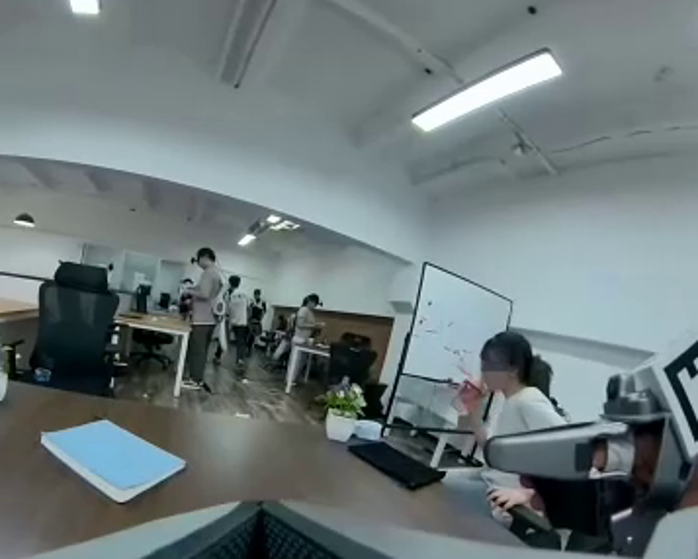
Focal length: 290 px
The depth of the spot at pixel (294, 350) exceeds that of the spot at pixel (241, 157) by 1.20 m.
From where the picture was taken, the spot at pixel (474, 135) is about 3.09 m away.
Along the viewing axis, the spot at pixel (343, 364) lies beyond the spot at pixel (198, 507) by 2.83 m.
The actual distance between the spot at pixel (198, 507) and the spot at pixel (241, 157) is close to 3.08 m.
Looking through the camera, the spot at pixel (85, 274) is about 1.37 m away.
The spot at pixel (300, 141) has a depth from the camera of 3.19 m.
